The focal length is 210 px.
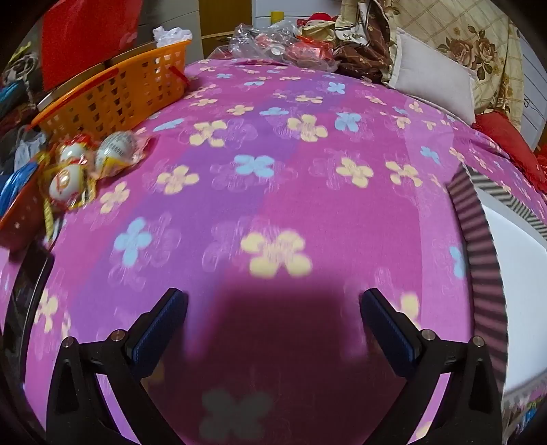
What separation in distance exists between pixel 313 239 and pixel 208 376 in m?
0.096

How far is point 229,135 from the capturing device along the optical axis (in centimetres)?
17.1

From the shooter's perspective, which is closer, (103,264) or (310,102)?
(103,264)

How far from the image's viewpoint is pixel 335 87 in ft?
0.782

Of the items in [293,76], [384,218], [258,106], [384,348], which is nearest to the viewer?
[384,348]

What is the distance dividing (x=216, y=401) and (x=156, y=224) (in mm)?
113

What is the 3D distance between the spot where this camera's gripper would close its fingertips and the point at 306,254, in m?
0.031

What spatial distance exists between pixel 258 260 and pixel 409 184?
5.46 inches

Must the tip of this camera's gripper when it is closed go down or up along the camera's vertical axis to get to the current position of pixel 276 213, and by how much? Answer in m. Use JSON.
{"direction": "up", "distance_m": 0.045}

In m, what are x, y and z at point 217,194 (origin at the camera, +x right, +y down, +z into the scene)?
(-0.038, -0.024, 0.138)

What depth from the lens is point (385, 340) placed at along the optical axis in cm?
7.4

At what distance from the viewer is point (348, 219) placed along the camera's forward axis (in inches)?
5.12

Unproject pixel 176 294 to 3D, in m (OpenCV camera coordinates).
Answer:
(-0.048, 0.032, 0.092)

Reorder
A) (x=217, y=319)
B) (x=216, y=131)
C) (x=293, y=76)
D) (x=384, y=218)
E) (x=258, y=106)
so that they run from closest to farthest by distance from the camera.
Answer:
(x=217, y=319)
(x=384, y=218)
(x=216, y=131)
(x=258, y=106)
(x=293, y=76)

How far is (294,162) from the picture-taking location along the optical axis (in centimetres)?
15.5

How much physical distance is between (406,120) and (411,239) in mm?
186

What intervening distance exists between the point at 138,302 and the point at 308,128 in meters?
0.194

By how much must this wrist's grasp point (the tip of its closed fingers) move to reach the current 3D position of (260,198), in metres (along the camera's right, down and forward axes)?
(-0.008, -0.055, 0.006)

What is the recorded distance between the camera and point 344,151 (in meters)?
0.164

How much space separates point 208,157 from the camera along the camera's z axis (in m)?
0.157

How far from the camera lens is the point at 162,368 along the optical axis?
0.264 ft

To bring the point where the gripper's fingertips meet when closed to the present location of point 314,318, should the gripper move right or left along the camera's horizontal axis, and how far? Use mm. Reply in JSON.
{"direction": "right", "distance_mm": 21}

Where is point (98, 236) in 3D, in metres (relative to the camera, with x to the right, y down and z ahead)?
(-0.134, 0.005, 0.119)

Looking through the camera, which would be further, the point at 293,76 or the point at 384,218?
the point at 293,76

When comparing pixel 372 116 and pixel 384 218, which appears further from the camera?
pixel 372 116

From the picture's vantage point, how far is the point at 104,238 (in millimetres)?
119

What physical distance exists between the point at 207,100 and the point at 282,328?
0.251 metres
